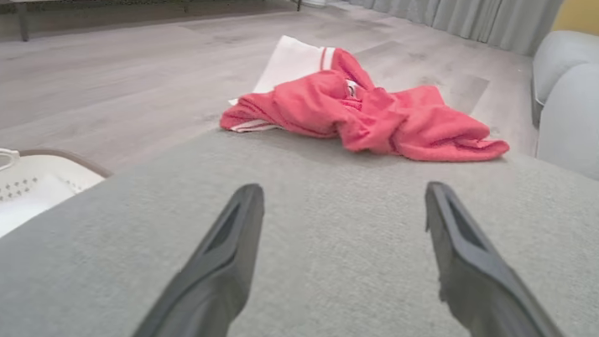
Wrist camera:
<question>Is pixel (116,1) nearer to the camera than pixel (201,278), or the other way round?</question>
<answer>That's pixel (201,278).</answer>
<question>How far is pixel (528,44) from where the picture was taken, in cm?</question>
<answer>Close to 323 cm.</answer>
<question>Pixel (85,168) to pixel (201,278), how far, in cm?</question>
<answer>That's roughly 69 cm.</answer>
